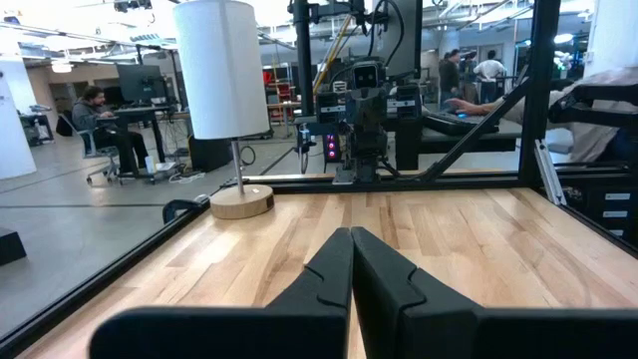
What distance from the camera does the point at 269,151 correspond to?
4.455 metres

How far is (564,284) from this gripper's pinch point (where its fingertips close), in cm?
40.6

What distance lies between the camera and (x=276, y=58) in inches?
174.98

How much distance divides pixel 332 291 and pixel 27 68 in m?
6.879

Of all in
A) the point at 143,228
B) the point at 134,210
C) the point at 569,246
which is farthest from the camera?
the point at 134,210

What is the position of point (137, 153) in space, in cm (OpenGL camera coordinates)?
(-242.8, 38.3, -421.8)

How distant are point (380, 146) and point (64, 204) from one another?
4140 mm

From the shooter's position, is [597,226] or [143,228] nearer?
[597,226]

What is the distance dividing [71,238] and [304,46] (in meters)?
2.776

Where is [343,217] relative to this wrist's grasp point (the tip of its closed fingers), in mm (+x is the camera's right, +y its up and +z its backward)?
(33, -51, -527)

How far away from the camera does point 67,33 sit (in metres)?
4.806

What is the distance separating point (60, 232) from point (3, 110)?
296.0 centimetres

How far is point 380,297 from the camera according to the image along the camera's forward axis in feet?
0.232

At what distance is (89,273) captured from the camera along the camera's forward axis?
2157 millimetres

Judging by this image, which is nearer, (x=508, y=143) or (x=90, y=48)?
(x=508, y=143)

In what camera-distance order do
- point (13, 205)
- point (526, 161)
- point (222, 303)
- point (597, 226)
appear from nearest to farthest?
point (222, 303)
point (597, 226)
point (526, 161)
point (13, 205)

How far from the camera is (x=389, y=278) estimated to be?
0.228ft

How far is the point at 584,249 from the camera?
450 mm

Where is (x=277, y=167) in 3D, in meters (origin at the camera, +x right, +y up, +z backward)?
(-0.517, 0.178, -3.799)

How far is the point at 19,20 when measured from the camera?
4.670 metres

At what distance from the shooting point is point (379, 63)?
58.9cm

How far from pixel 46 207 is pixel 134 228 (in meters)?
1.545

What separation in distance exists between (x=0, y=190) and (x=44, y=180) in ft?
1.576

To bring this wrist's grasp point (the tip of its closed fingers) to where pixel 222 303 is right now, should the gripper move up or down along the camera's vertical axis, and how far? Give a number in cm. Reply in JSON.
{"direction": "down", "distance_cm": 13.3}

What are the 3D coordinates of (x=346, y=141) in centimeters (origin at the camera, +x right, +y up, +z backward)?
(5.8, 9.7, -76.5)

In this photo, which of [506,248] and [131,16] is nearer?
[506,248]

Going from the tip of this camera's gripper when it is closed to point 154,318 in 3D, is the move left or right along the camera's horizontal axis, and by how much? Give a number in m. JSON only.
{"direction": "left", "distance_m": 0.028}
